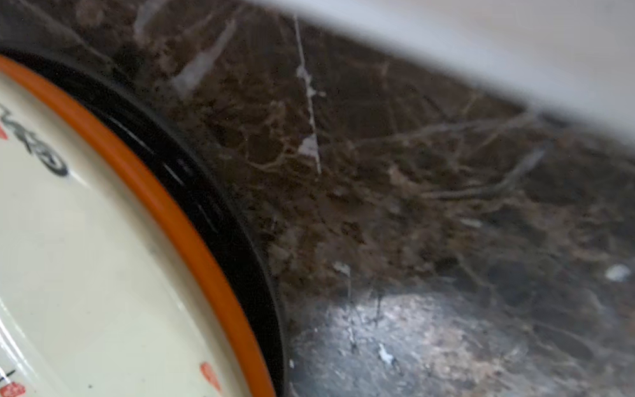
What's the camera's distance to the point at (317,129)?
106 millimetres

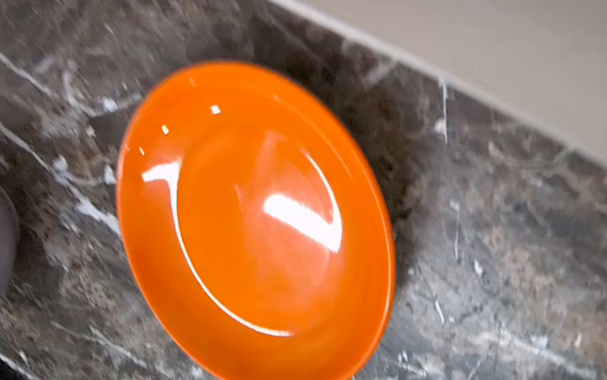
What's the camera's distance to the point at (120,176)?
255 millimetres

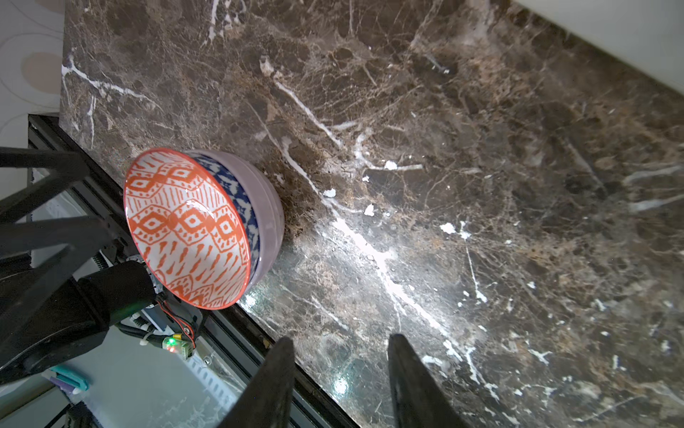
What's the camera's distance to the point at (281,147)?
224 millimetres

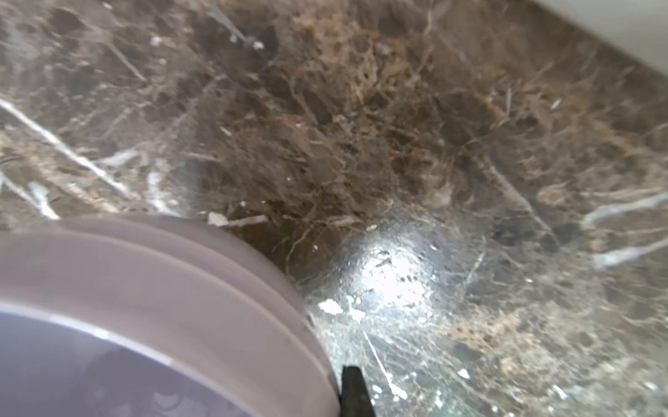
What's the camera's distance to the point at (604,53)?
87 millimetres

